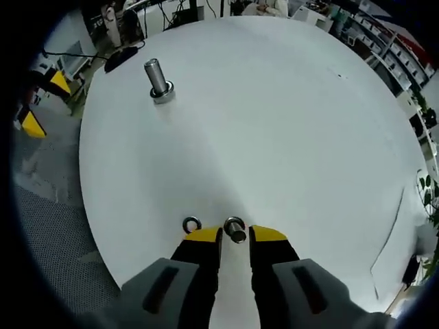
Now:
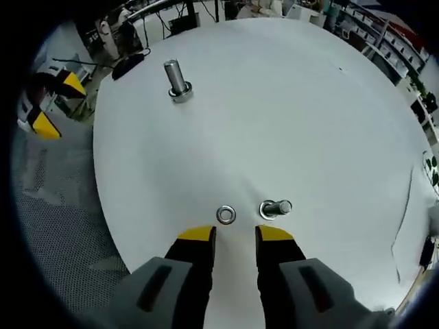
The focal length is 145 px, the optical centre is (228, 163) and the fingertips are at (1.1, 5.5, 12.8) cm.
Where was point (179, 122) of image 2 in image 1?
[158, 124]
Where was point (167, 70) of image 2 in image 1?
[147, 70]
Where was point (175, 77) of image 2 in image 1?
[156, 78]
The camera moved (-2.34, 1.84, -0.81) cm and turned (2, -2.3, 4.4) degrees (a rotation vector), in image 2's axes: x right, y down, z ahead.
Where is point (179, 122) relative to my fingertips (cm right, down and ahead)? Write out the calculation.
Same point in image 1: (158, 124)
Lens distortion: too large to triangulate
Depth by eye ≈ 18.7 cm
Right of the camera ≈ -6.8 cm
Down from the camera ≈ -5.7 cm
Offset = (right, down, depth) - fingertips = (-6.8, -5.7, 18.7) - (1.1, 5.5, 12.8) = (-7.9, -11.2, 5.9) cm
Between the fingers? no
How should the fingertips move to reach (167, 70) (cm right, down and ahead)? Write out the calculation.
Same point in image 1: (147, 70)
Lens distortion: too large to triangulate
Depth by eye ≈ 14.8 cm
Right of the camera ≈ -8.0 cm
Down from the camera ≈ -12.2 cm
Offset = (right, down, depth) - fingertips = (-8.0, -12.2, 14.8) - (1.1, 5.5, 12.8) = (-9.1, -17.7, 2.0) cm
Between the fingers? no
